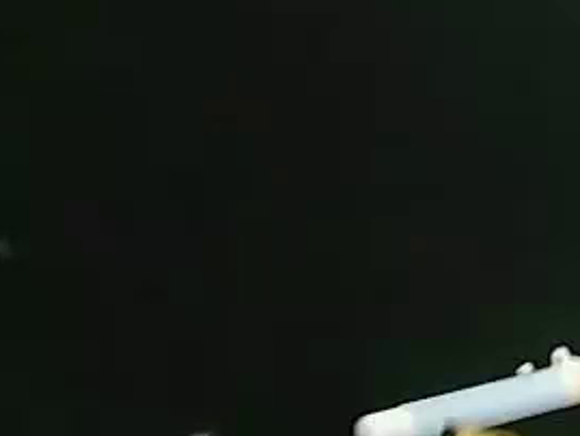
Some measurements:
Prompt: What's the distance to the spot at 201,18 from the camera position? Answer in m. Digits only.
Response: 0.308

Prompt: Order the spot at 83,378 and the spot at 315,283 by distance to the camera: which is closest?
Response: spot at 83,378

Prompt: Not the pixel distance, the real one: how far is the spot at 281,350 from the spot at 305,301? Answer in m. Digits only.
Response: 0.016

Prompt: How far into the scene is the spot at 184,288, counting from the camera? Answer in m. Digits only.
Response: 0.235

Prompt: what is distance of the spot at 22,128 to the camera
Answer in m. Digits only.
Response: 0.268

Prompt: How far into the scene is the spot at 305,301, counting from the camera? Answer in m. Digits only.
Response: 0.247

